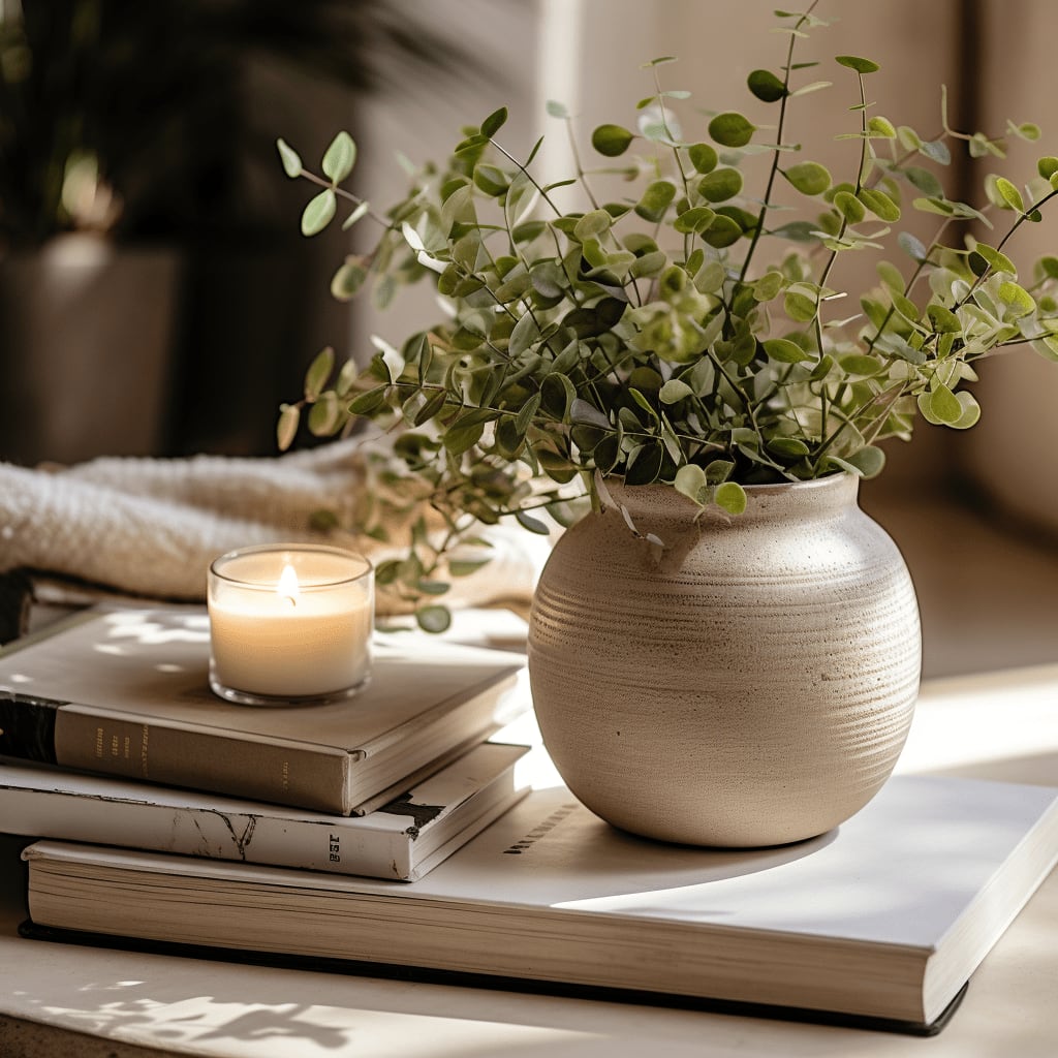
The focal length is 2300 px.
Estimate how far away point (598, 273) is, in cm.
99.5
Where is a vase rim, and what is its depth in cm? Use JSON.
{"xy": [755, 496], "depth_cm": 99.3}
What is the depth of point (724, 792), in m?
1.003
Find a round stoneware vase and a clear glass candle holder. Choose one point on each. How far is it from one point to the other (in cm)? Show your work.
Round stoneware vase: at (725, 662), depth ≈ 98.5 cm
Clear glass candle holder: at (291, 624), depth ≈ 110.1 cm
Gap in the image plane ≈ 19.8 cm
Depth gap = 110.1 − 98.5 = 11.6 cm
Total distance = √(gap in the image plane² + depth gap²) = √(19.8² + 11.6²) = 22.9 cm
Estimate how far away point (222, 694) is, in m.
1.114
